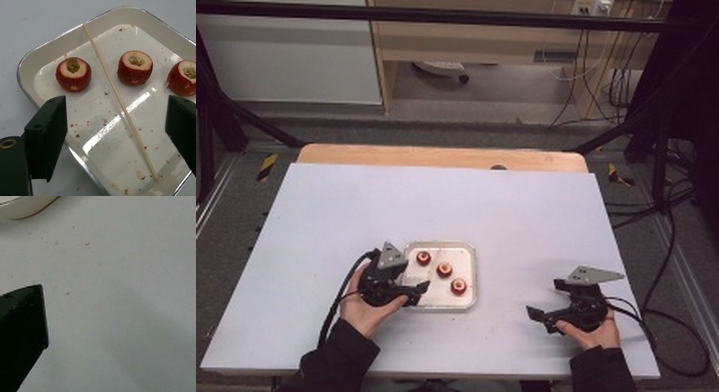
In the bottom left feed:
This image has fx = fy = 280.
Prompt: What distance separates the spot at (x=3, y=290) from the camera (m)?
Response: 0.163

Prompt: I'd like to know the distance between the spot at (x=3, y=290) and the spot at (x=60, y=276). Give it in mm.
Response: 33

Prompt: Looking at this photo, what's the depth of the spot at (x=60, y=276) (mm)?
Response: 154

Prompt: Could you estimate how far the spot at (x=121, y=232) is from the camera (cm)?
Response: 15.5

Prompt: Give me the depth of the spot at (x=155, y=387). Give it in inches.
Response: 4.2

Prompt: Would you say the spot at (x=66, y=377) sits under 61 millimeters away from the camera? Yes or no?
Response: No.

